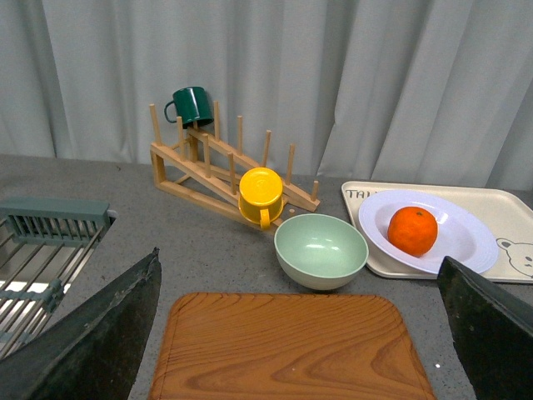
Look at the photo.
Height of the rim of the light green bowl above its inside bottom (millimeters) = 50
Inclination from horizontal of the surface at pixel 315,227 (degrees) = 63
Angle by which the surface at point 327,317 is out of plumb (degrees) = 88
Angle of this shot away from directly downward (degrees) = 57
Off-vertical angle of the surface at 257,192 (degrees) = 50
